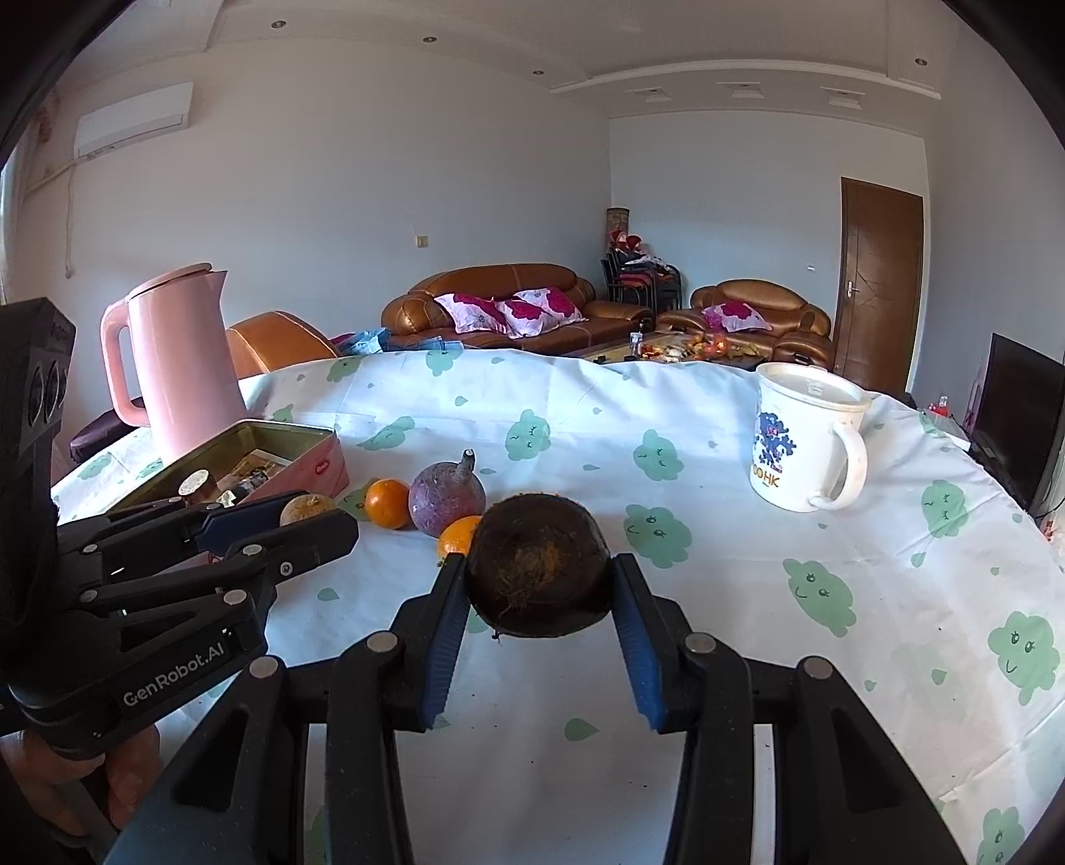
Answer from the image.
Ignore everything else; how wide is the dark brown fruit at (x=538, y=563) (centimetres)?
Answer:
4.0 cm.
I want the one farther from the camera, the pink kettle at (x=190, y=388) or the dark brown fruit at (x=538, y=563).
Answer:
The pink kettle.
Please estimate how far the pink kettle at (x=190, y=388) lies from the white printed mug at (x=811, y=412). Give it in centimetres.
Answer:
58.5 cm.
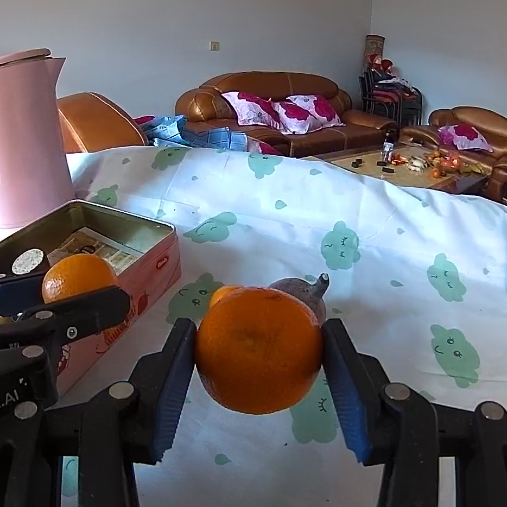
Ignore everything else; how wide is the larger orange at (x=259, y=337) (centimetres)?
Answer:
4.2 cm.
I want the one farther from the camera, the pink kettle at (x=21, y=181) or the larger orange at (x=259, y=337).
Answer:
The pink kettle.
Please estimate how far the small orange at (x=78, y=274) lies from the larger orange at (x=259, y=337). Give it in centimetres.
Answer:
9.3 cm.
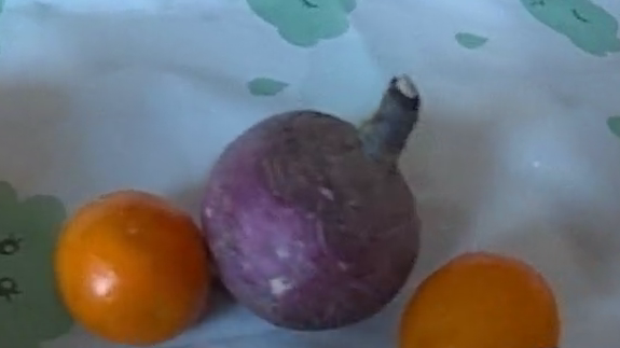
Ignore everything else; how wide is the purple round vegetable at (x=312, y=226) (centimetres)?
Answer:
4.6 cm.
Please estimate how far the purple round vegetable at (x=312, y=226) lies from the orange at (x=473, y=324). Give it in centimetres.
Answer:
3.8 cm.
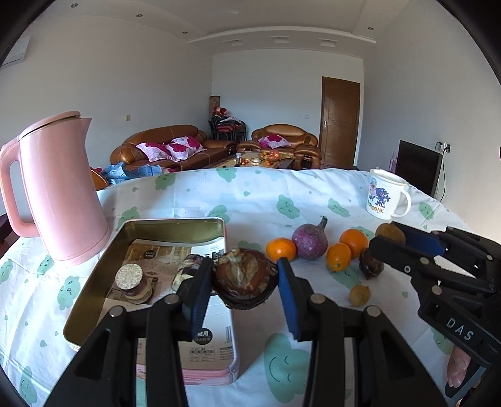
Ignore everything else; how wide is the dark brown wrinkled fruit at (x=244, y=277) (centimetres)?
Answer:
3.5 cm.
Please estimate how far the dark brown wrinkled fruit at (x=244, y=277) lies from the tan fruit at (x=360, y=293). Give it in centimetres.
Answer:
15.5 cm.
